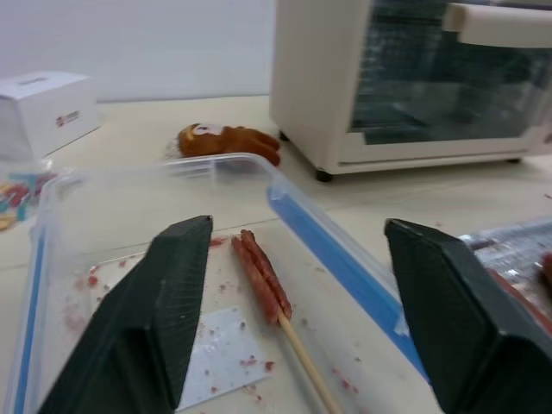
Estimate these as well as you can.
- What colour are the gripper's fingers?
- Black
- What's the depth of the wooden skewer at column 304, row 360 in this frame in inches?
- Looking through the camera, the wooden skewer at column 304, row 360 is about 7.0 inches away.
- depth of pixel column 59, row 132
Measure in inches.
- Pixel column 59, row 132 lies at roughly 15.5 inches from the camera.
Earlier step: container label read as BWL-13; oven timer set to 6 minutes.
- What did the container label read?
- BWL-13
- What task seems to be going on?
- The gripper seems to be reaching to pick up a skewer of food from a clear plastic container.
- How much distance separates the camera from pixel column 260, row 289 in inches?
- The depth at pixel column 260, row 289 is 8.5 inches.
- What's the camera's distance to pixel column 62, row 146 in inches?
- Pixel column 62, row 146 lies at roughly 15.8 inches from the camera.
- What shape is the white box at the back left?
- It is a rectangular box with flat sides.
